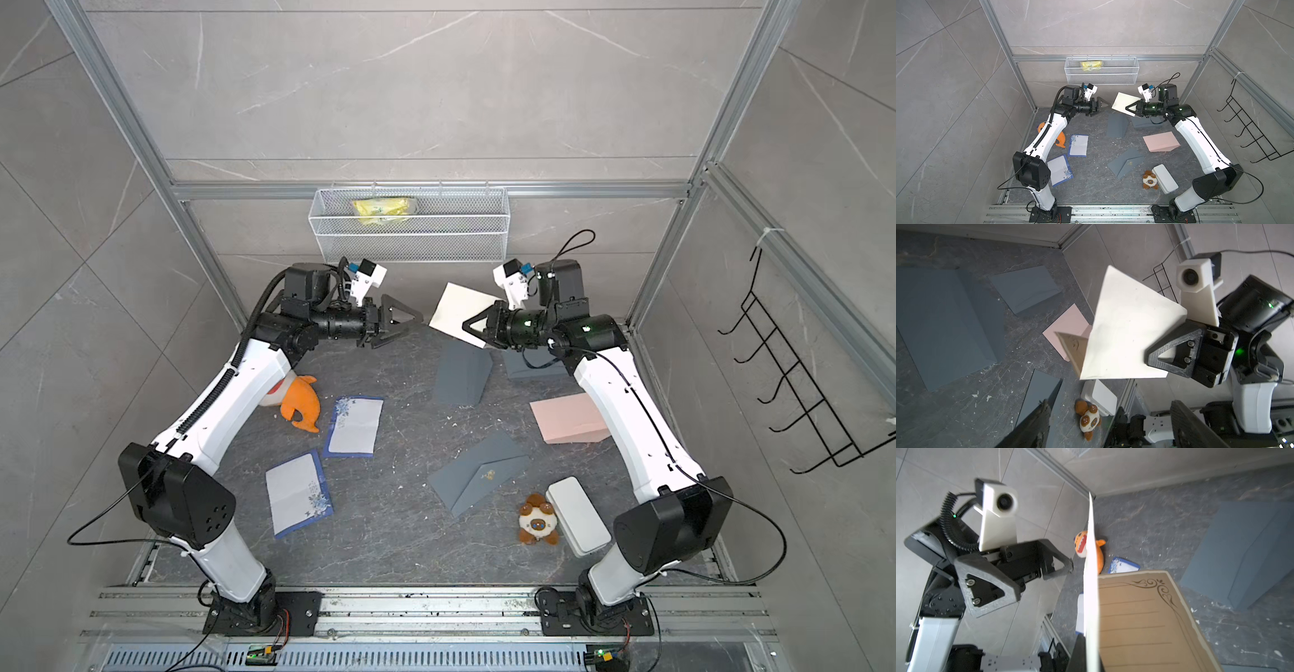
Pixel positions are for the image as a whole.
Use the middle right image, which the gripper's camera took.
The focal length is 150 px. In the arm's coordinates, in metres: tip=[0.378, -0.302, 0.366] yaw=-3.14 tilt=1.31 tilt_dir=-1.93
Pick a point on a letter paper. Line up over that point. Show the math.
Letter paper: at (1129, 333)
Where the gripper would land: (950, 437)
Offset right in the picture ~ 0.015 m
Offset up in the picture ~ 0.062 m
Picture right, in the arm's axes = (cos(yaw), sin(yaw)) = (cos(-3.14), sin(-3.14)) = (-1.000, -0.002)
Picture up, in the arm's axes = (-sin(yaw), cos(yaw)) = (0.002, -1.000)
Move = offset right * picture right + offset up * picture up = 0.015 * (-1.000, -0.002) + 0.062 * (0.002, -1.000) = (-0.015, -0.062) m
Target = tip + move = (0.378, -0.302) + (-0.015, -0.062) = (0.363, -0.364) m
Distance to move = sqrt((-0.015)**2 + (-0.062)**2) = 0.064 m
Already lined up (within 0.02 m)? 0.064 >= 0.02, so no
